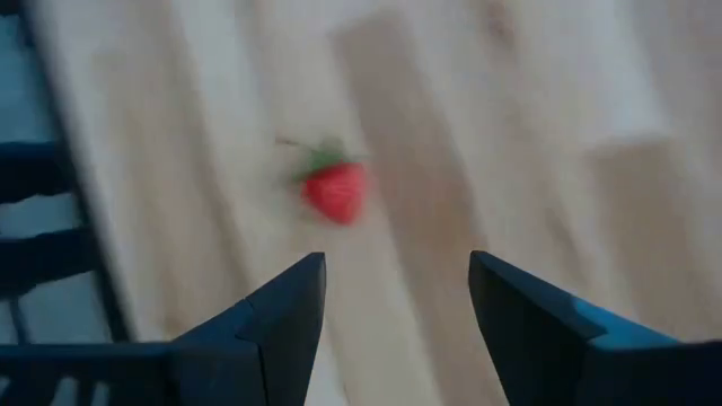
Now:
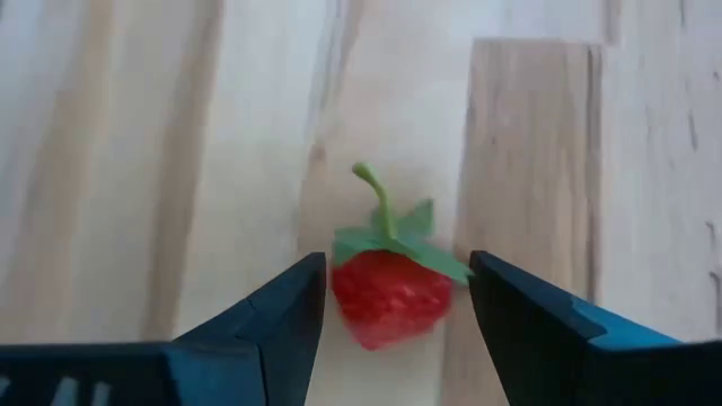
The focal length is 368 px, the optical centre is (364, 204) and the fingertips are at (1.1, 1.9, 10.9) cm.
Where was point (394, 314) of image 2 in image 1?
[345, 202]
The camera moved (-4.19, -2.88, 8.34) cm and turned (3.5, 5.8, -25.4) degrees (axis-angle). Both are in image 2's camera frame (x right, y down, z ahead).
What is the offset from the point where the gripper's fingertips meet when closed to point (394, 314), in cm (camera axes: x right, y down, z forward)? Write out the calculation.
In image 1: (345, 202)
Lens distortion: small
Corrected for the turn = (345, 202) rotated by (-3.5, -5.8, 25.4) degrees = (306, 208)
Parallax in y = 208 - 314 = -106 px
Pixels from centre = 208 - 204 = 4 px
Depth = (focal length * move down - pixels from centre * move ahead) / parallax = (368 * (-2.88) - 4 * 8.34) / (-106) = (-1059.84 - 33.36) / (-106) = -1093.2 / (-106) = 10.3 cm
Right of the camera = (x - centre x) * depth / focal length = (394 - 364) * 10.3 / 368 = 0.8 cm
Down from the camera = (y - centre y) * depth / focal length = (314 - 204) * 10.3 / 368 = 3.1 cm
Offset = (right, down, depth) - fingertips = (0.8, 3.1, 10.3) - (1.1, 1.9, 10.9) = (-0.3, 1.2, -0.6) cm
Is that point where the fingertips would close? yes
